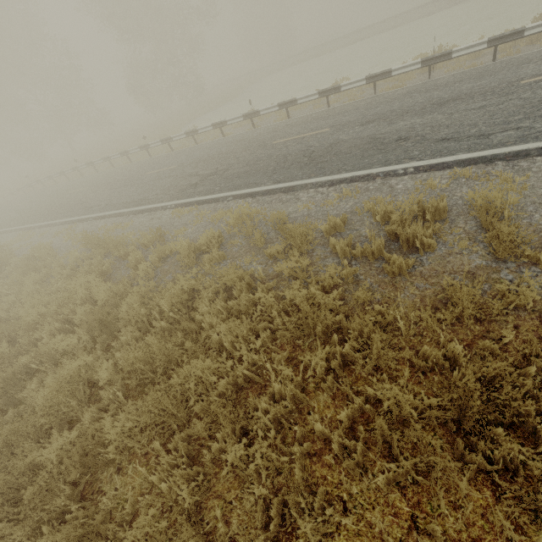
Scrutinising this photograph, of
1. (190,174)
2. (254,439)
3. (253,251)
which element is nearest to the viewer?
(254,439)

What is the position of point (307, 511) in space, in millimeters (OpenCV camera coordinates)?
(329, 2142, 2418)

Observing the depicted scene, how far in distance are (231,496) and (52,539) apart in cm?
184

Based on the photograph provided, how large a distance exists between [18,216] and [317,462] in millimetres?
22453

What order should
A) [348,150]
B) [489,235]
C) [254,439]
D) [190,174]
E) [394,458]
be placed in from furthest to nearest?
[190,174], [348,150], [489,235], [254,439], [394,458]

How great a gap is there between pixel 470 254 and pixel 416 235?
0.77 metres

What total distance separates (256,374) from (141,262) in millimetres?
4152

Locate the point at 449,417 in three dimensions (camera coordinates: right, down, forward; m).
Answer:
(1.75, 1.45, 2.67)

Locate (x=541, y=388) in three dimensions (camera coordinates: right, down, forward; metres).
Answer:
(2.73, 1.18, 2.74)

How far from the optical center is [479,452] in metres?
2.36

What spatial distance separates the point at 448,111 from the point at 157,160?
14524mm

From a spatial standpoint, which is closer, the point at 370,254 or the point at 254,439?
the point at 254,439

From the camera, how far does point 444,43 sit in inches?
717

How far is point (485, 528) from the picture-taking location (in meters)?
2.19

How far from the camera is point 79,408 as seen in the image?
4.25m

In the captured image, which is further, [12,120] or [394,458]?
[12,120]

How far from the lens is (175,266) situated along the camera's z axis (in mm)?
6559

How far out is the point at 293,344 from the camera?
4.07 meters

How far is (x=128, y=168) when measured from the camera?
56.3 feet

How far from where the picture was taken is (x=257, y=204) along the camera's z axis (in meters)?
7.58

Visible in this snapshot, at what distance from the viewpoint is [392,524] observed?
2373 mm

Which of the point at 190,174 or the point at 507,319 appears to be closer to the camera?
the point at 507,319
